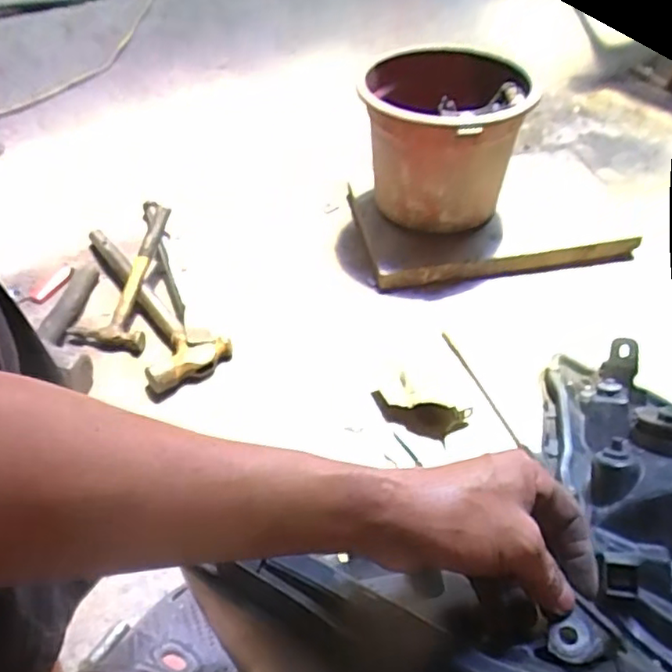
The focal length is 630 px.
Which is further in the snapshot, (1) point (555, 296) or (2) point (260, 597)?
(1) point (555, 296)

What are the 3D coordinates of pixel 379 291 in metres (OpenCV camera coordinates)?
(0.068, -0.070, 0.987)

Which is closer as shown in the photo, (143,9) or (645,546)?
(645,546)

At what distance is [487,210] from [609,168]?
0.383m

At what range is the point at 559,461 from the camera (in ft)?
1.940

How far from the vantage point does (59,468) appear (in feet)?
0.797

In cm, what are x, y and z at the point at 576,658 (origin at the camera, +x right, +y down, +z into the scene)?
(12.7, 16.9, 32.9)

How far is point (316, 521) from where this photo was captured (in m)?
0.290

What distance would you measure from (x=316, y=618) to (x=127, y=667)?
0.254m

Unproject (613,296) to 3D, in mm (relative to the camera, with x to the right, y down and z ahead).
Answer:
(486, -69, 1096)

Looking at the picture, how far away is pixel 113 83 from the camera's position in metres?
1.240

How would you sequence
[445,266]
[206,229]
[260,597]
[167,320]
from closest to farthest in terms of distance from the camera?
[260,597]
[167,320]
[445,266]
[206,229]

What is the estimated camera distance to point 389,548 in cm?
30.5

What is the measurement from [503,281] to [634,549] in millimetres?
562

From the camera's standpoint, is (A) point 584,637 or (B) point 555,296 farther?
(B) point 555,296

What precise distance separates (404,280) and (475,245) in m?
0.130

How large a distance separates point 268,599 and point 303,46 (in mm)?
1522

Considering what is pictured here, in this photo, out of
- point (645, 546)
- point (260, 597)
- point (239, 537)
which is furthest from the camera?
point (645, 546)

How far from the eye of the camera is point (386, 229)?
996mm

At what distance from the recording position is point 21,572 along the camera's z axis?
248mm

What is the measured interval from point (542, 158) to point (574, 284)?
0.960 feet

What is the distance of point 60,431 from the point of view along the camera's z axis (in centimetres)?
24.7

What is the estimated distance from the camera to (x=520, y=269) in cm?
101.6
